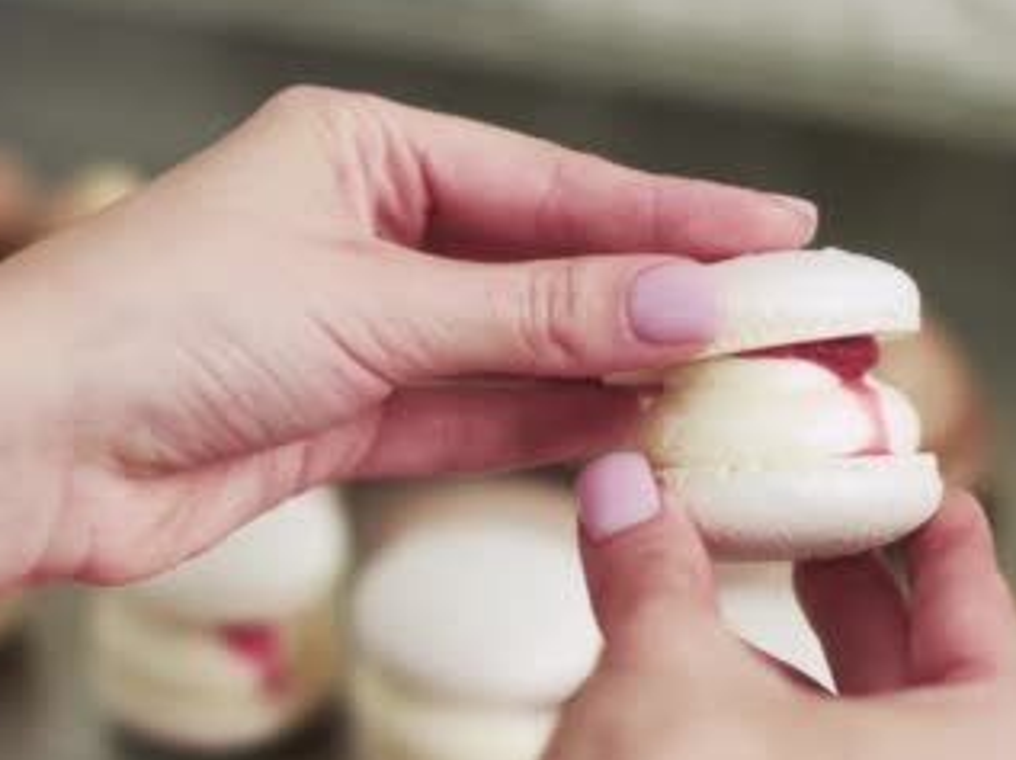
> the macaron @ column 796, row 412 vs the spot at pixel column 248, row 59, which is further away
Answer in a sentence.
The spot at pixel column 248, row 59 lies farther out.
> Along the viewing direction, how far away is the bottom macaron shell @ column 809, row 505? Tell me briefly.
Roughly 67.4 cm from the viewpoint.
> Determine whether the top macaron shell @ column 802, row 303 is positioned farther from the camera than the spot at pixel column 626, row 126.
No
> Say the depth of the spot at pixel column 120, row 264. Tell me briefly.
Around 69.2 cm.
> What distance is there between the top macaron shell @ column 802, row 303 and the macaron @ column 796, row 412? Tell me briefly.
Estimated: 2.0 cm.
